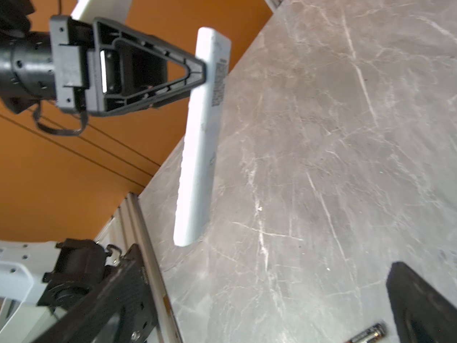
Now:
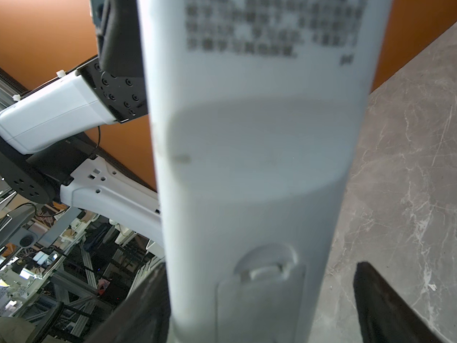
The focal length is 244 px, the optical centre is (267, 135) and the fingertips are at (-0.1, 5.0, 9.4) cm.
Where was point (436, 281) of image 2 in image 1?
[261, 204]
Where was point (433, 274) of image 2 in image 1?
[260, 201]
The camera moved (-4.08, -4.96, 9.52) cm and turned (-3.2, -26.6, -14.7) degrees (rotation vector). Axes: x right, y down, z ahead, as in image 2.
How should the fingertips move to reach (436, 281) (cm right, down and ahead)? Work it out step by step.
In image 1: (261, 204)
Lens distortion: small
Without the rotation = (261, 204) rotated by (3.2, 26.6, 14.7) degrees = (362, 206)
Shift in y = 206 - 281 = -75 px
Pixels from centre = 206 - 135 = 71 px
Depth = (focal length * move down - pixels from centre * move ahead) / shift = (244 * (-4.96) - 71 * 9.52) / (-75) = (-1210.24 - 675.92) / (-75) = -1886.16 / (-75) = 25.1 cm
Right of the camera: about 17.5 cm
Down from the camera: about 14.1 cm
Offset = (right, down, depth) - fingertips = (17.5, 14.1, 25.1) - (-0.1, 5.0, 9.4) = (17.6, 9.1, 15.7) cm
If I closed now, would that point be between the fingertips? no
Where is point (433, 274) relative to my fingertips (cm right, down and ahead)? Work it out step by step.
In image 1: (260, 201)
Lens distortion: small
Without the rotation = (260, 201) rotated by (3.2, 26.6, 14.7) degrees = (361, 203)
Shift in x = 361 - 433 = -72 px
Pixels from centre = 361 - 267 = 94 px
Depth = (focal length * move right - pixels from centre * move ahead) / shift = (244 * (-4.08) - 94 * 9.52) / (-72) = (-995.52 - 894.88) / (-72) = -1890.4 / (-72) = 26.3 cm
Right of the camera: about 18.1 cm
Down from the camera: about 14.1 cm
Offset = (right, down, depth) - fingertips = (18.1, 14.1, 26.3) - (-0.1, 5.0, 9.4) = (18.2, 9.1, 16.9) cm
If I closed now, would that point be between the fingertips? no
